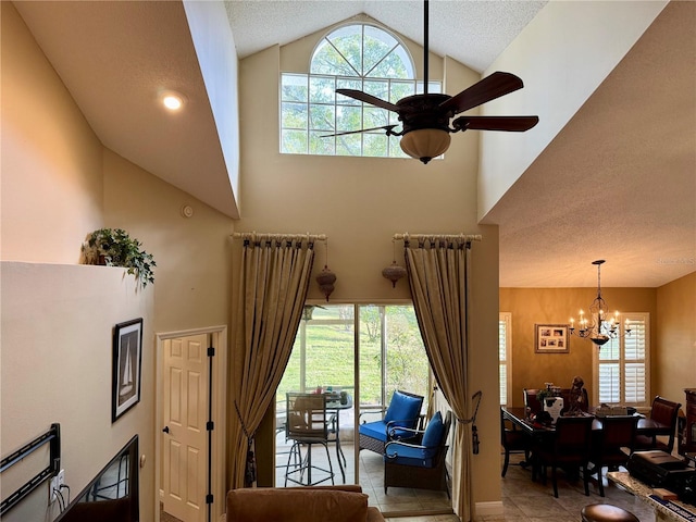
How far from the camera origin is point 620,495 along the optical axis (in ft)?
17.2

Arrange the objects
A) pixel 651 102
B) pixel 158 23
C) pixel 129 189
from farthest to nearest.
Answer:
1. pixel 129 189
2. pixel 651 102
3. pixel 158 23

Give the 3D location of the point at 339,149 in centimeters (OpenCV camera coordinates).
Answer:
(-9, -123, 495)

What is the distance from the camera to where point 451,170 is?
16.3ft

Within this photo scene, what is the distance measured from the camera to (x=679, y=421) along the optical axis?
22.1 feet

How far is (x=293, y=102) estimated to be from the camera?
4895mm

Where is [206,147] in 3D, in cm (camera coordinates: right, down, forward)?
(-104, -84, 330)

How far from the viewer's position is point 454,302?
4809mm

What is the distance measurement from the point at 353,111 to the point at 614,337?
5.90 metres

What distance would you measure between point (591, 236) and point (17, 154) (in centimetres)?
551

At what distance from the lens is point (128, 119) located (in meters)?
3.06

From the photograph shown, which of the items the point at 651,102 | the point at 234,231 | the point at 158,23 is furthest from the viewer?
the point at 234,231

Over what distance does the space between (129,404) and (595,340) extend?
5955 mm

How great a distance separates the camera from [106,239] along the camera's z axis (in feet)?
10.6

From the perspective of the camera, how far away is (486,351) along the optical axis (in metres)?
4.97

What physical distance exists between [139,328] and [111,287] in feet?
2.24

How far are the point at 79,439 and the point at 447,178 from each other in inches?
160

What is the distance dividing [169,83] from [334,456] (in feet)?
13.3

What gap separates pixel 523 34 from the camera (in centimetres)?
395

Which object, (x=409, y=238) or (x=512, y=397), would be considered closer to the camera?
(x=409, y=238)

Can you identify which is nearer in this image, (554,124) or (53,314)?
(53,314)

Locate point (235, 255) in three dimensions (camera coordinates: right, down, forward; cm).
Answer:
(-117, -6, 464)

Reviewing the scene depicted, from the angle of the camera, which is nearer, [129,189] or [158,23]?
[158,23]
